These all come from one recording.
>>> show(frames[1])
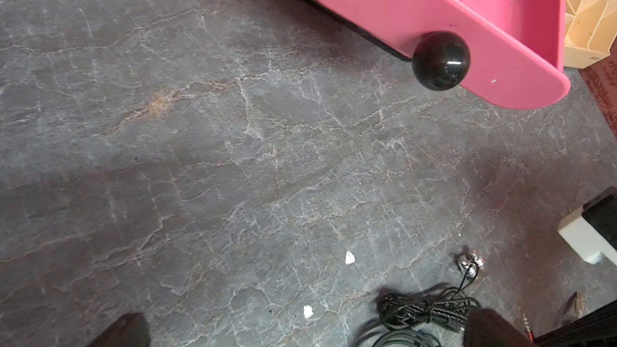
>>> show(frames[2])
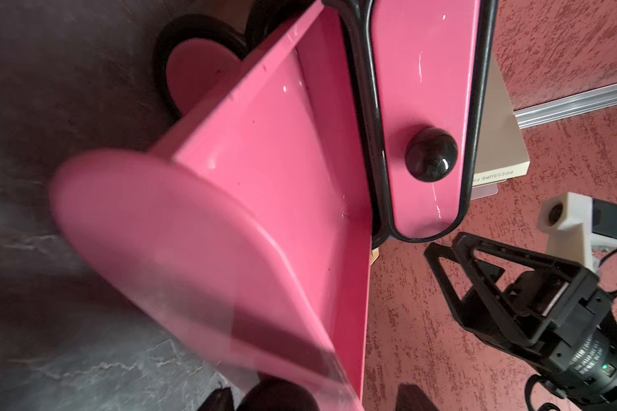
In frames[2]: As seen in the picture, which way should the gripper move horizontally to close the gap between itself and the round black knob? right
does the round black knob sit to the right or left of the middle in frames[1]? right
